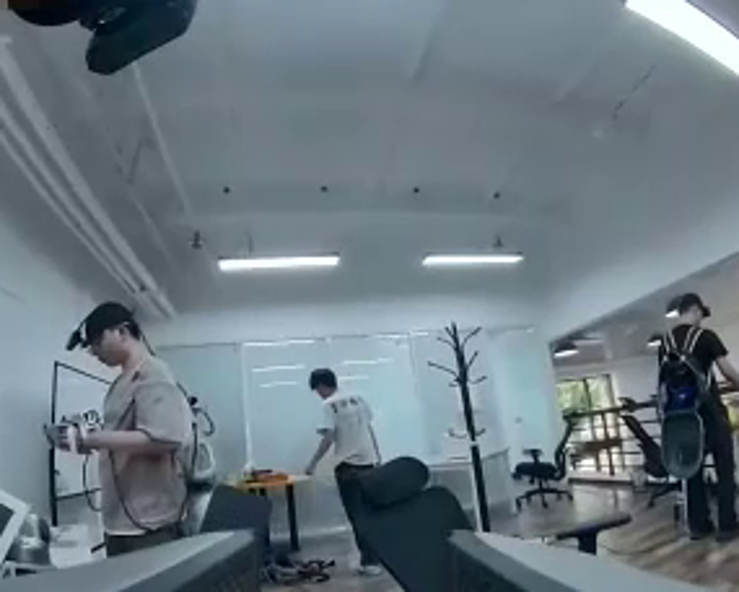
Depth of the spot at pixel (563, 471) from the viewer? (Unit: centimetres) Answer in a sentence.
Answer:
Measured from the camera, the spot at pixel (563, 471) is 412.8 centimetres away.
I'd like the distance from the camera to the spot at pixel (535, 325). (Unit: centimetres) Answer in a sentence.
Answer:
The spot at pixel (535, 325) sits 554.3 centimetres from the camera.
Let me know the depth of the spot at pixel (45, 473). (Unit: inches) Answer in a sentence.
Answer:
Measured from the camera, the spot at pixel (45, 473) is 81.8 inches away.
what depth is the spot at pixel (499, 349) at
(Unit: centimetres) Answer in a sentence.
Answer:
Relative to the camera, the spot at pixel (499, 349) sits at a depth of 525.3 centimetres.
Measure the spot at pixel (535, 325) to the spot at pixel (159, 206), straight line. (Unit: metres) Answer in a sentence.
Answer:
A straight line from the spot at pixel (535, 325) to the spot at pixel (159, 206) would be 5.190 metres long.
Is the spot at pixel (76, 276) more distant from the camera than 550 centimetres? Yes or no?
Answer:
No
